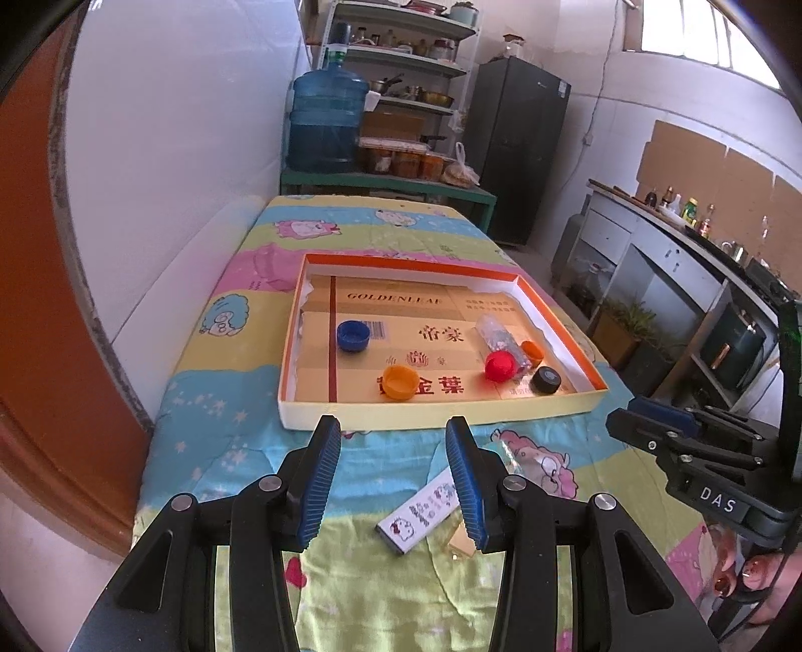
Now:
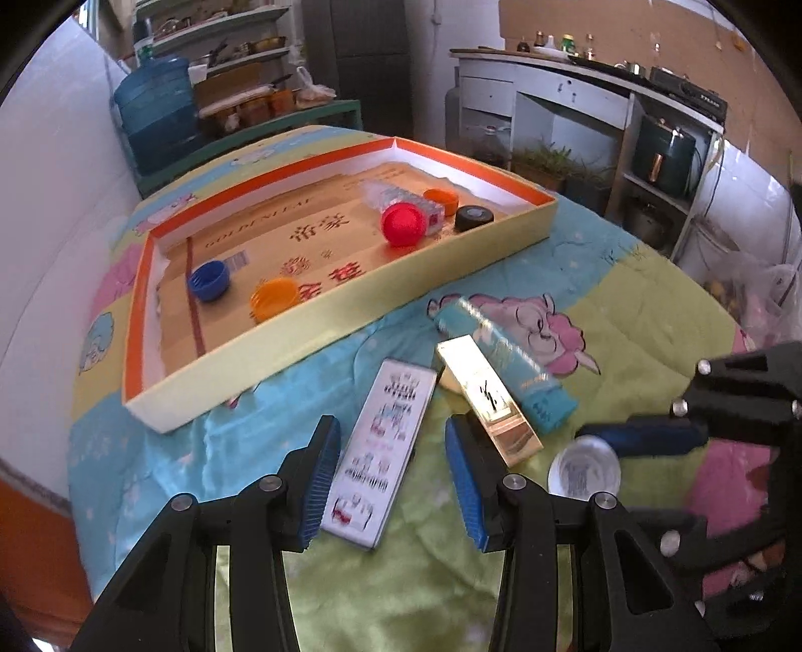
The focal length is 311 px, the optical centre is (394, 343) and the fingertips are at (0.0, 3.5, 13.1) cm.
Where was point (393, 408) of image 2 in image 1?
[451, 487]
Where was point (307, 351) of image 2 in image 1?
[410, 427]
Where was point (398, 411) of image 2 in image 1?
[453, 490]
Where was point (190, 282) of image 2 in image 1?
[335, 327]
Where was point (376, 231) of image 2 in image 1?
[479, 360]
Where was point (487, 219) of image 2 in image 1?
[556, 384]
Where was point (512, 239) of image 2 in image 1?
[564, 407]
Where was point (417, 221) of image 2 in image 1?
[510, 368]
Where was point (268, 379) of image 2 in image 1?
[378, 432]
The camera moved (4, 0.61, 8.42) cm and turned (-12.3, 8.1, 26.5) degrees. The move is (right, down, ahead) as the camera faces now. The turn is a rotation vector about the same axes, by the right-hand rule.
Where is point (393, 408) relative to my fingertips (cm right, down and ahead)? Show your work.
Match in image 1: (451, 487)
Lens distortion: too large to triangulate
Depth: about 12.3 cm
Right of the camera = (x - centre x) * depth / focal length = (393 - 394) * 12.3 / 311 = 0.0 cm
Down from the camera = (y - centre y) * depth / focal length = (408 - 343) * 12.3 / 311 = 2.6 cm
Offset = (right, down, depth) - fingertips = (0.0, 2.6, 12.3) - (0.0, 3.5, 13.1) = (0.0, -0.9, -0.8) cm
Would closing now pinch that exact spot? maybe
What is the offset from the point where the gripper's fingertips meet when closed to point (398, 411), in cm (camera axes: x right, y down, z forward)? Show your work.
Match in image 1: (453, 490)
Lens distortion: too large to triangulate
Depth: about 12.2 cm
Right of the camera = (x - centre x) * depth / focal length = (398 - 394) * 12.2 / 311 = 0.2 cm
Down from the camera = (y - centre y) * depth / focal length = (411 - 343) * 12.2 / 311 = 2.7 cm
Offset = (right, down, depth) - fingertips = (0.2, 2.7, 12.2) - (0.0, 3.5, 13.1) = (0.2, -0.8, -0.9) cm
Would closing now pinch that exact spot? yes
